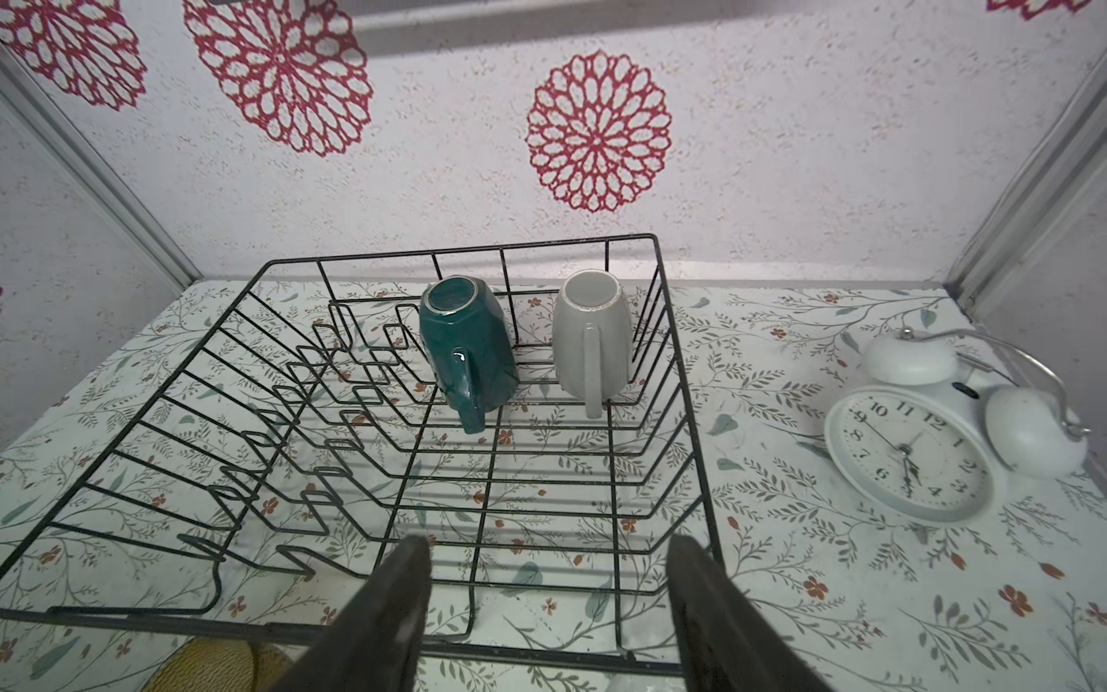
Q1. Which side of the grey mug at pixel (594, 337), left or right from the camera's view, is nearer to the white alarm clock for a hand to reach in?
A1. Right.

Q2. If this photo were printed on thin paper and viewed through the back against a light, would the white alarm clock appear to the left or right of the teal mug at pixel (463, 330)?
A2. Left.

